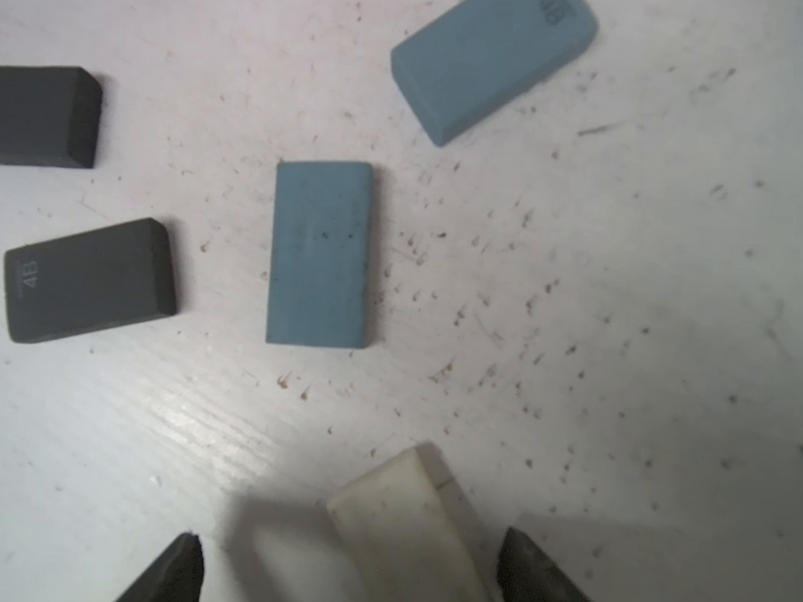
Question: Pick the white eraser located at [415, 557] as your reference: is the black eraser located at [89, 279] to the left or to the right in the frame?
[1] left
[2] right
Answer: 1

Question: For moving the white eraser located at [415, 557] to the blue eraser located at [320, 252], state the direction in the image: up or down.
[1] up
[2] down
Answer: 1

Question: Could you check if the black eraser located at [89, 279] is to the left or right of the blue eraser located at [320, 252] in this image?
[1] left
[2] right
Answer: 1

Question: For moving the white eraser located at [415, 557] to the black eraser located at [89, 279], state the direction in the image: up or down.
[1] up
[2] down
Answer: 1

